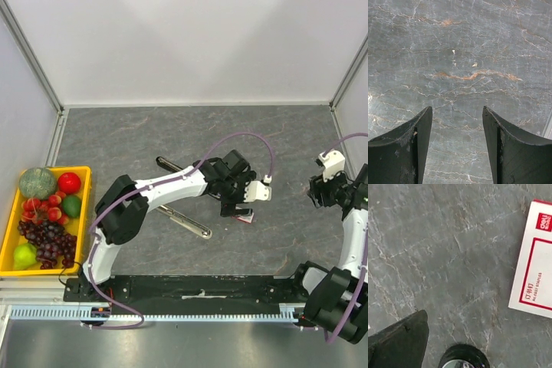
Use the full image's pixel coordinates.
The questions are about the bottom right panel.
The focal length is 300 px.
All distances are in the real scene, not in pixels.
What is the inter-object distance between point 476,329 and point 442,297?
0.033 meters

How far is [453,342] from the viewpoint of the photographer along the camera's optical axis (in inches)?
8.82

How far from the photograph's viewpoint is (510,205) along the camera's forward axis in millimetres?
190

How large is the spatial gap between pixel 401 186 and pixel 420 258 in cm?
4.9

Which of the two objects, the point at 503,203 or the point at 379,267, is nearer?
the point at 503,203

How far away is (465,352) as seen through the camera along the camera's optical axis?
0.704ft

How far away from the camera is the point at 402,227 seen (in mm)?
218

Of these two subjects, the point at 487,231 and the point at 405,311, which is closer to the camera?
the point at 487,231

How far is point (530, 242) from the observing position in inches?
7.13

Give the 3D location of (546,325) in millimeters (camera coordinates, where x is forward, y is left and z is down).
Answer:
(198, -59, 34)

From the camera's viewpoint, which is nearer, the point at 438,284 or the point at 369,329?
the point at 438,284

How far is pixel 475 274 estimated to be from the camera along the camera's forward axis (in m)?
0.208

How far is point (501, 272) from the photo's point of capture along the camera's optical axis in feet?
0.661

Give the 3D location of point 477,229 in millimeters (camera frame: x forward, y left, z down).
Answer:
(201, -12, -31)

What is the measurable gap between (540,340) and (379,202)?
14.6 centimetres

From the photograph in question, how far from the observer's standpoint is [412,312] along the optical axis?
229 millimetres

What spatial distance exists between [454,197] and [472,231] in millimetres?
25
